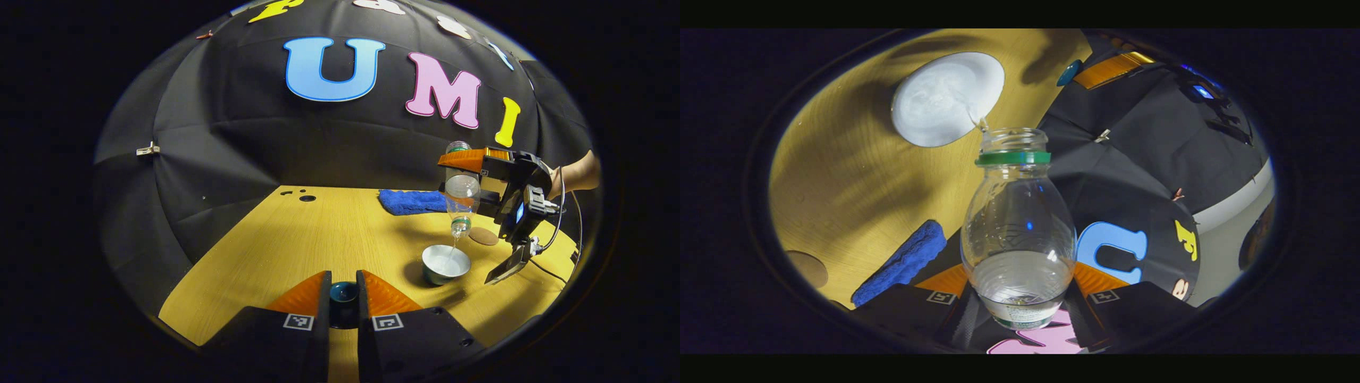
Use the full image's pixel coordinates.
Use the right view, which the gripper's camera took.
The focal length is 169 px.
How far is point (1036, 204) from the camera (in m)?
0.079
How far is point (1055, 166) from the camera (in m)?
0.631
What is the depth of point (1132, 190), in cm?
54.1
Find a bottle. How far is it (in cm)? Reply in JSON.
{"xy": [1017, 233], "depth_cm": 7.6}
